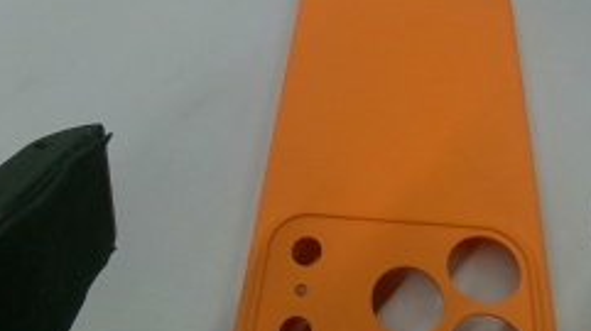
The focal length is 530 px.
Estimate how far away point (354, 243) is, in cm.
13.8
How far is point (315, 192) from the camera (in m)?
0.15
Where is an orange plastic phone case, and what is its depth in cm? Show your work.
Pixel: (398, 180)
Opposite edges: (264, 186), (534, 184)
Span in the image = √((534 - 264)² + (186 - 184)²) = 270 px
Real span ≈ 7.4 cm
Distance from the camera = focal length · real span / span in the image = 530 · 7.4 / 270 = 14.5 cm
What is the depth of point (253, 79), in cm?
18.9
